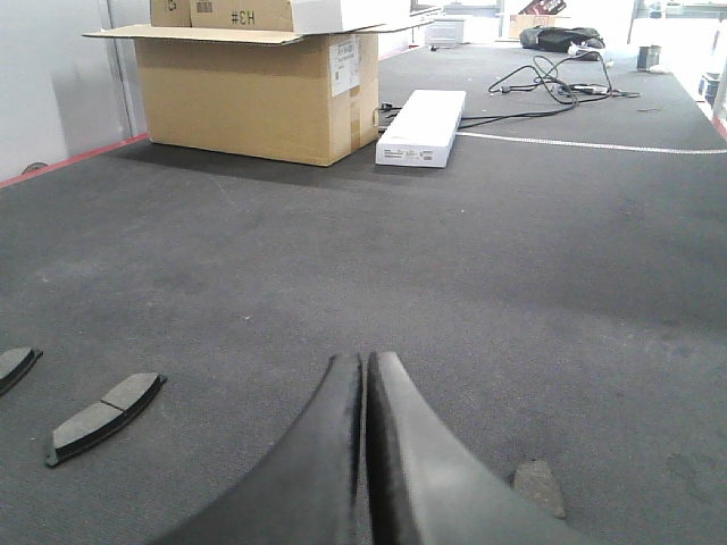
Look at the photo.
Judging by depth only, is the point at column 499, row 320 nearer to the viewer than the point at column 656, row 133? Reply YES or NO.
YES
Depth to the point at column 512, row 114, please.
153.5 centimeters
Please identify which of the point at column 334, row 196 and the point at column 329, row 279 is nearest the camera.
the point at column 329, row 279
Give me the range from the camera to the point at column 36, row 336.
59.1 centimeters
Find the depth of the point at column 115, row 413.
46.5 centimeters
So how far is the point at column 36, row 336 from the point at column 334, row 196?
50.6 centimeters
